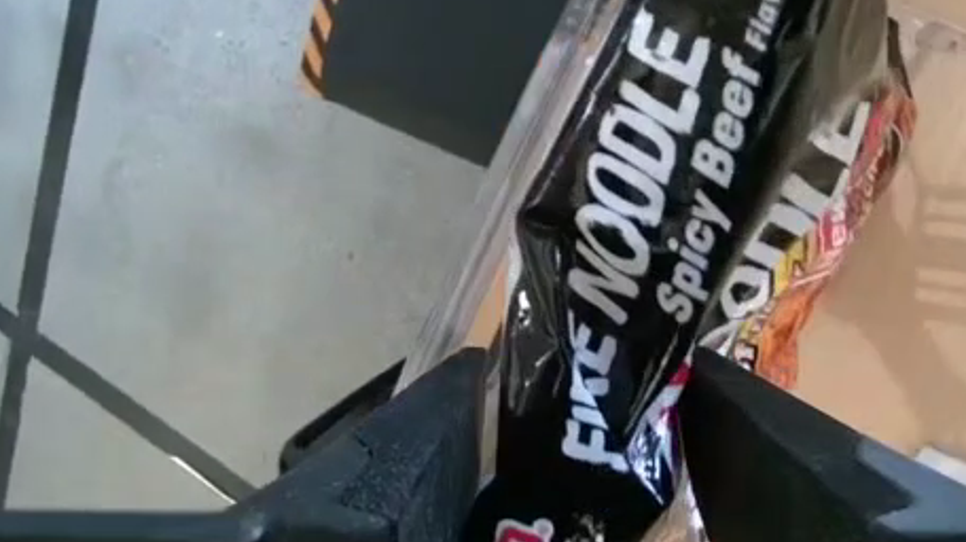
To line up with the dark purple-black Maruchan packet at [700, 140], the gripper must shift right.
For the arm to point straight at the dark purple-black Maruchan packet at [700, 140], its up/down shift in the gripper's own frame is 4 centimetres up.
